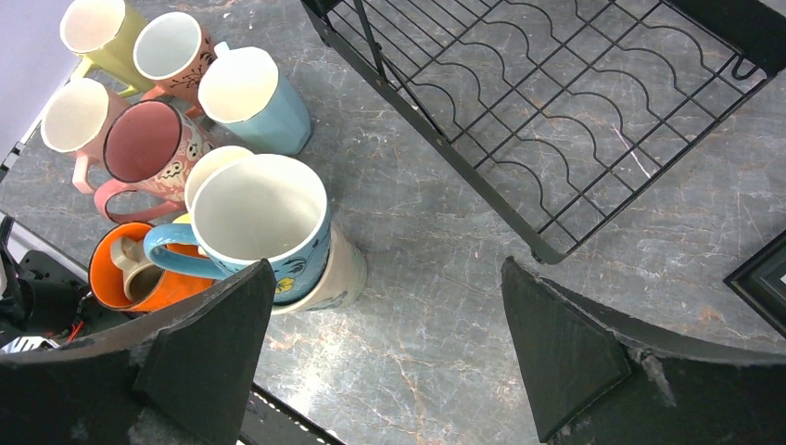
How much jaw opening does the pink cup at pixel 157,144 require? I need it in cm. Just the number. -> 8.7
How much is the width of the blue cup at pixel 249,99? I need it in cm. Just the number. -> 7.1
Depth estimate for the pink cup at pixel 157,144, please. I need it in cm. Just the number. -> 37.6
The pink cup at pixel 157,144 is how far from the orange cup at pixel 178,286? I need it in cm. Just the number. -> 14.1
